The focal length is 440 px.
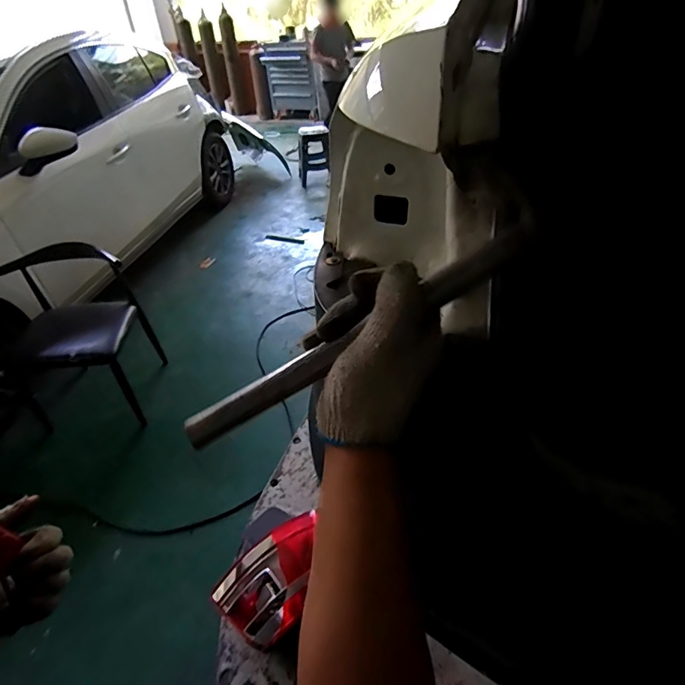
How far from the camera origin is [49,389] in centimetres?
217.3

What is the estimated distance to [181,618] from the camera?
151.6 cm

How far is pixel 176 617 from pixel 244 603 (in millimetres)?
837

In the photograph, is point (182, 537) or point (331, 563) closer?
point (331, 563)

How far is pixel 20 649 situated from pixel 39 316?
135.0 centimetres

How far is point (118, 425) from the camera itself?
2101 millimetres

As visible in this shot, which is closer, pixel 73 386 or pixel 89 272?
pixel 73 386

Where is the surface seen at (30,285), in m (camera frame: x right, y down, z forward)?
(-1.402, -0.258, 1.977)

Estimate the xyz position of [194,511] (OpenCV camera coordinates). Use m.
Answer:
(-0.560, 0.640, 1.667)

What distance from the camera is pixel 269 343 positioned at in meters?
2.689

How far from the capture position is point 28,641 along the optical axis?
1.345 meters

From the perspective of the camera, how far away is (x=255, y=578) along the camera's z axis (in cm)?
90.2

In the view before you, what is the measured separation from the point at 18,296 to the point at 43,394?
507 millimetres

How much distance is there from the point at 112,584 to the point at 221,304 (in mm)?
1431

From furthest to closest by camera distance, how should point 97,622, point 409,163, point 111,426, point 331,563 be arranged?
point 111,426
point 97,622
point 409,163
point 331,563

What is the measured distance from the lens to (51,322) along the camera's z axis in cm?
203.2

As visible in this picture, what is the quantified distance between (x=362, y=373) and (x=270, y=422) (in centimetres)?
154.6

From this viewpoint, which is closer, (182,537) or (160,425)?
(182,537)

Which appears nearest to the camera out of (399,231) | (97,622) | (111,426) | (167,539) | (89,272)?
(399,231)

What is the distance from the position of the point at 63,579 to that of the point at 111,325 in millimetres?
1614

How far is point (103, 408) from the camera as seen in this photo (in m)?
2.145

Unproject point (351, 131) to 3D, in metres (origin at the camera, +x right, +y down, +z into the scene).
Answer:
(0.010, -0.224, 0.466)

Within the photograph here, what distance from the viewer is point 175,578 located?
1.546 m
